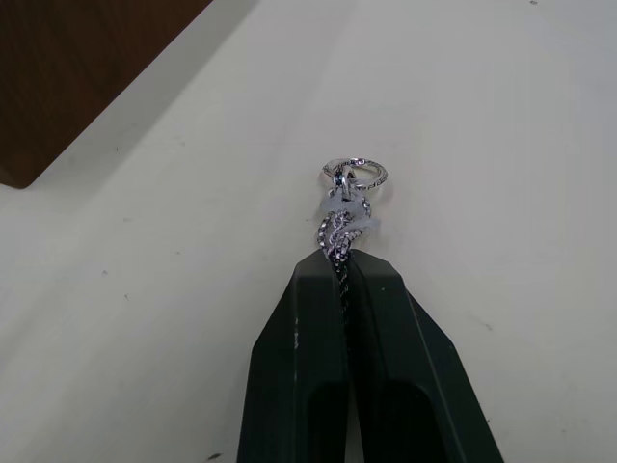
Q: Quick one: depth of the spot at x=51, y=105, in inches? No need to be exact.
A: Approximately 4 in.
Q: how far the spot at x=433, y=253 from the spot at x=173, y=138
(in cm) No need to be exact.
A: Approximately 9 cm.
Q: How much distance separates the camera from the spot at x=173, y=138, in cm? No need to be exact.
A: Approximately 13 cm.
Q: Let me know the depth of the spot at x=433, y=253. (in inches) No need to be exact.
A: Approximately 4 in.
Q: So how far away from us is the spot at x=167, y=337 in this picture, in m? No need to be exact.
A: Approximately 0.09 m.
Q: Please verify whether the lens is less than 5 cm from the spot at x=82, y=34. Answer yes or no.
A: No.
